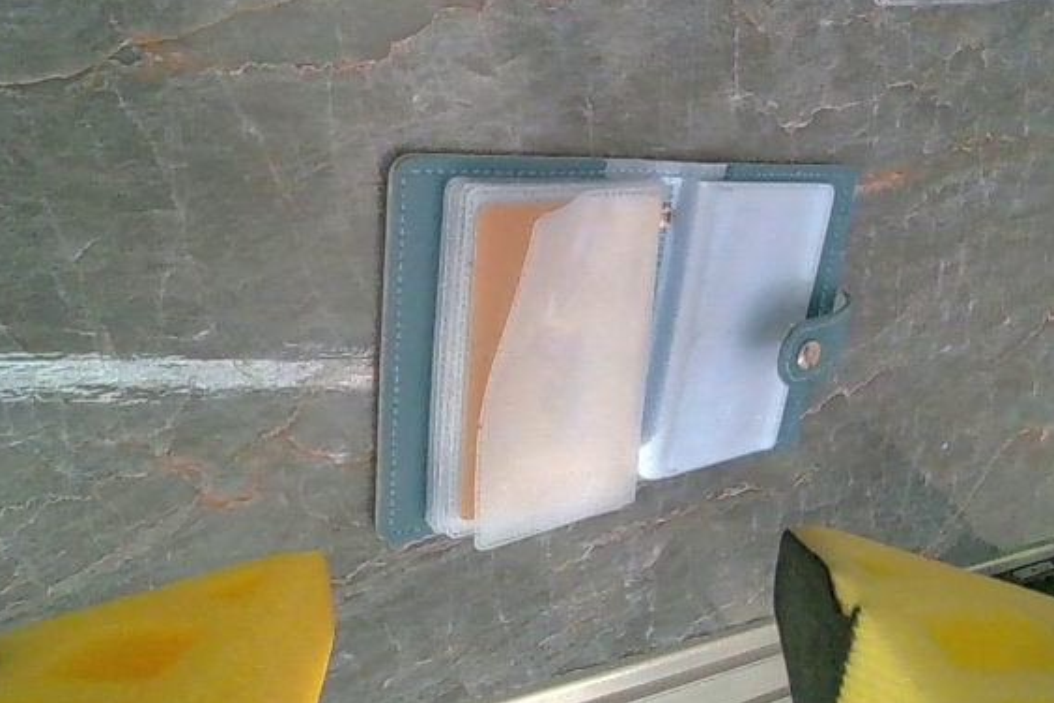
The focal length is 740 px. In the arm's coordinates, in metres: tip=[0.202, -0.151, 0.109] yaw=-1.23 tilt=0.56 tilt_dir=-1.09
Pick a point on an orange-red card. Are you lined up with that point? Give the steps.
Orange-red card: at (505, 294)
Where the gripper would land: (330, 311)
Offset right in the picture: about 0.040 m
Offset up in the picture: about 0.001 m
Picture right, in the arm's axes = (cos(yaw), sin(yaw)) = (cos(-1.23), sin(-1.23)) = (0.334, -0.942)
Picture up, in the arm's axes = (-sin(yaw), cos(yaw)) = (0.942, 0.334)
Move = offset right * picture right + offset up * picture up = 0.040 * (0.334, -0.942) + 0.001 * (0.942, 0.334) = (0.014, -0.037) m
Goal = tip + move = (0.202, -0.151) + (0.014, -0.037) = (0.216, -0.188) m
Length of the move = sqrt(0.014^2 + (-0.037)^2) = 0.040 m
Lined up (within 0.02 m)? 0.040 >= 0.02, so no
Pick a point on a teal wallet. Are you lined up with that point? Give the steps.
Teal wallet: at (404, 350)
Where the gripper would land: (330, 311)
Offset right in the picture: about 0.017 m
Offset up in the picture: about -0.013 m
Picture right, in the arm's axes = (cos(yaw), sin(yaw)) = (cos(-1.23), sin(-1.23)) = (0.334, -0.942)
Picture up, in the arm's axes = (-sin(yaw), cos(yaw)) = (0.942, 0.334)
Move = offset right * picture right + offset up * picture up = 0.017 * (0.334, -0.942) + (-0.013) * (0.942, 0.334) = (-0.007, -0.020) m
Goal = tip + move = (0.202, -0.151) + (-0.007, -0.020) = (0.195, -0.171) m
Length of the move = sqrt((-0.007)^2 + (-0.020)^2) = 0.021 m
Lined up (within 0.02 m)? 0.021 >= 0.02, so no
